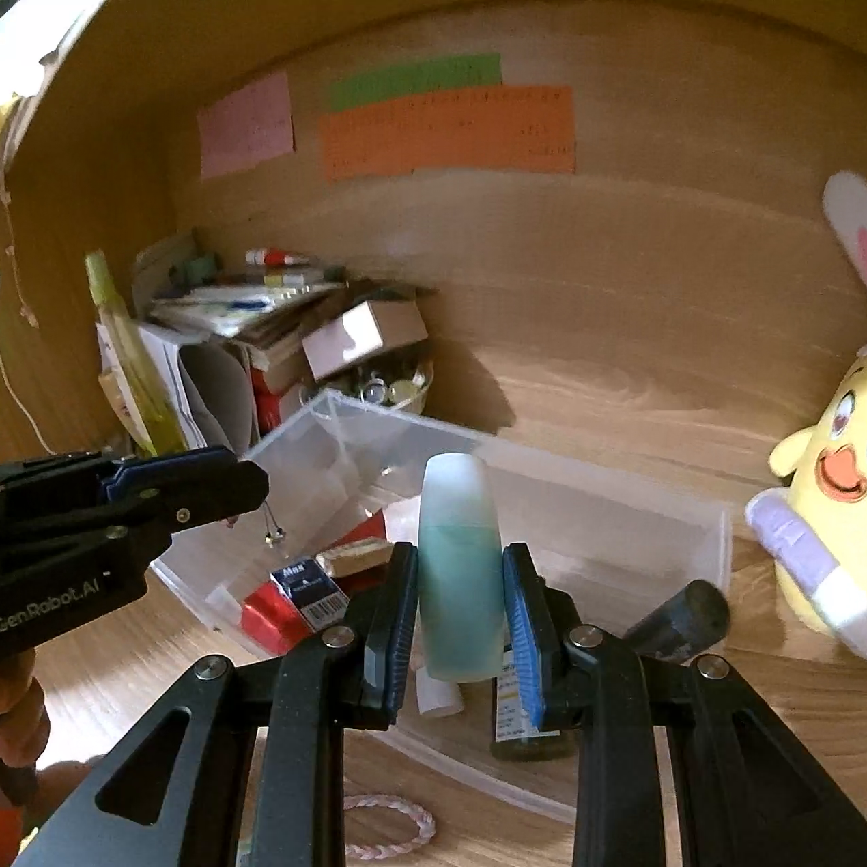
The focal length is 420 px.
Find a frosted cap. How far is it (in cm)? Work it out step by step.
Location: (457, 497)
Edge pixels: (422, 488), (492, 493)
Size in the image = √((492 − 422)² + (493 − 488)²) = 70 px
Physical size ≈ 2.2 cm
Distance from the camera = focal length × physical size ÷ size in the image = 420 × 2.2 ÷ 70 = 13.2 cm
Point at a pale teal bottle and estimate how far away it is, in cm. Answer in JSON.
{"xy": [461, 599], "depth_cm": 10.9}
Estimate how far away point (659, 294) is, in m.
0.249
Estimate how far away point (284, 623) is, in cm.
19.0
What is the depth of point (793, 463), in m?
0.235
